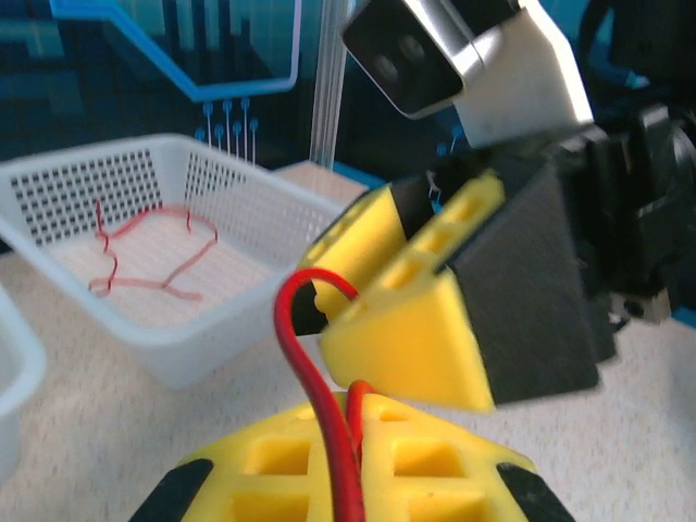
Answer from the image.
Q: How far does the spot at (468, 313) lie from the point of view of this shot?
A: About 0.089 metres
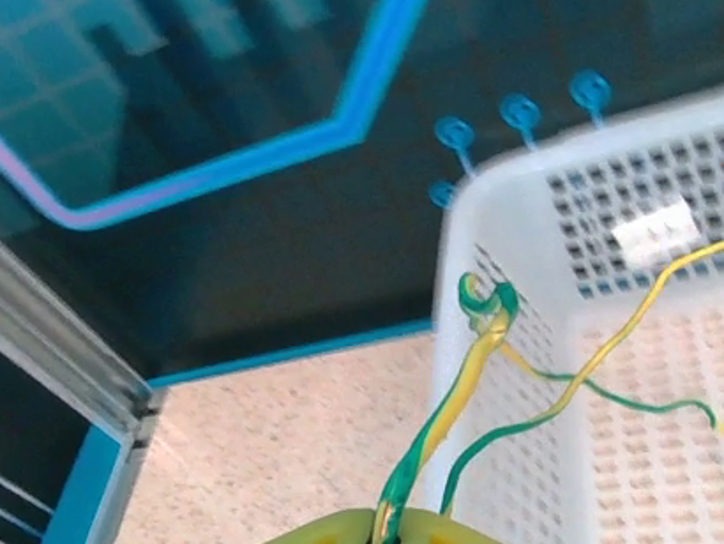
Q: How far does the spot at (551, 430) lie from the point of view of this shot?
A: About 0.340 metres
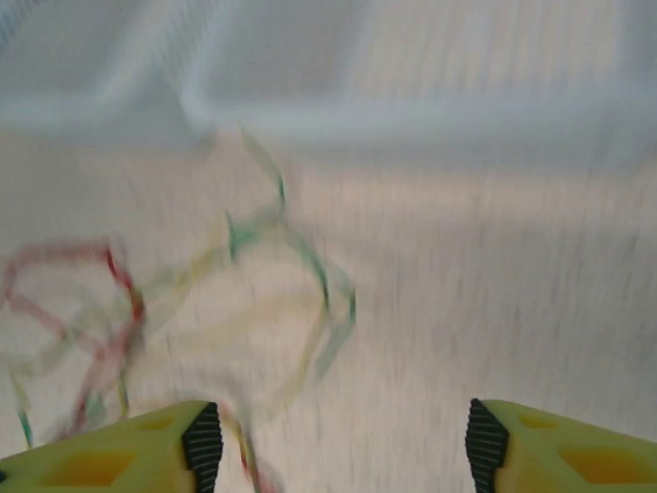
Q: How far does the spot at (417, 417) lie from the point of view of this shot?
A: About 0.231 metres
